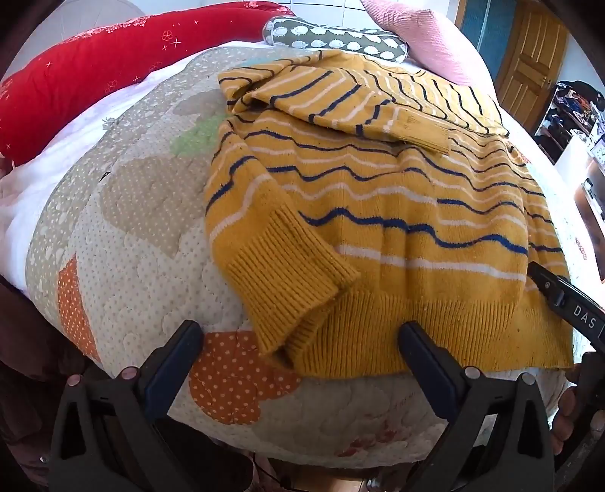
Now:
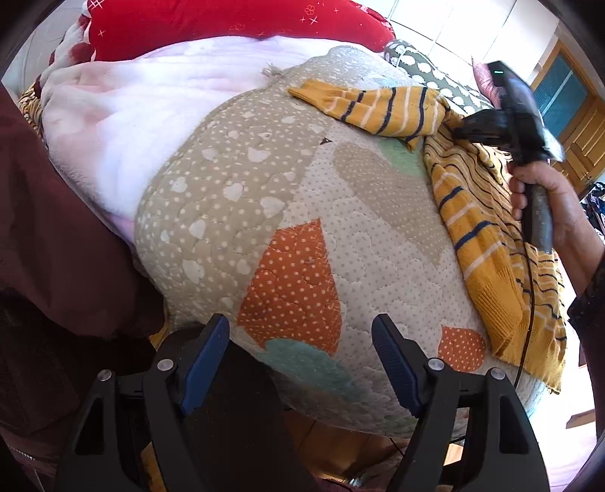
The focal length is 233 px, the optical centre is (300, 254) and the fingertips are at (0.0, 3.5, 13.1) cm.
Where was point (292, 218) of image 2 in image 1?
[65, 260]
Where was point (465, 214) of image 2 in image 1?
[223, 165]
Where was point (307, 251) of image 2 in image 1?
[69, 281]
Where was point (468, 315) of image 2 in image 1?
[236, 309]
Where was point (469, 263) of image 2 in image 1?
[211, 232]
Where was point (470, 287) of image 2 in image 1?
[221, 268]
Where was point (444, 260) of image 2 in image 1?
[188, 242]
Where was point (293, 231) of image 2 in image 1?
[65, 269]
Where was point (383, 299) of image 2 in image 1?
[111, 310]
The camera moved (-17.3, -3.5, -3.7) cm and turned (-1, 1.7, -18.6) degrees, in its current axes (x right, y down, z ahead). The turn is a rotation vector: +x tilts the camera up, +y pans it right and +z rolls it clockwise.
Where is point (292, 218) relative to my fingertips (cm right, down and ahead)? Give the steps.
Same point in image 1: (65, 260)
Lens distortion: too large to triangulate
Estimated depth ≈ 14.1 cm
Right of the camera = (x - centre x) · depth / focal length = (292 - 300) · 14.1 / 233 = -0.5 cm
Down from the camera = (y - centre y) · depth / focal length = (218 - 254) · 14.1 / 233 = -2.2 cm
Offset = (right, down, depth) - fingertips = (-0.5, -2.2, 14.1) - (0.0, 3.5, 13.1) = (-0.5, -5.7, 1.0) cm
Between the fingers? no
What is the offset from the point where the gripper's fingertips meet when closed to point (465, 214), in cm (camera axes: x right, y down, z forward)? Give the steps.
Same point in image 1: (223, 165)
Lens distortion: too large to triangulate
Estimated depth ≈ 16.1 cm
Right of the camera ≈ 14.1 cm
Down from the camera ≈ -3.4 cm
Offset = (right, down, depth) - fingertips = (14.1, -3.4, 16.1) - (0.0, 3.5, 13.1) = (14.1, -6.9, 3.0) cm
Between the fingers? no
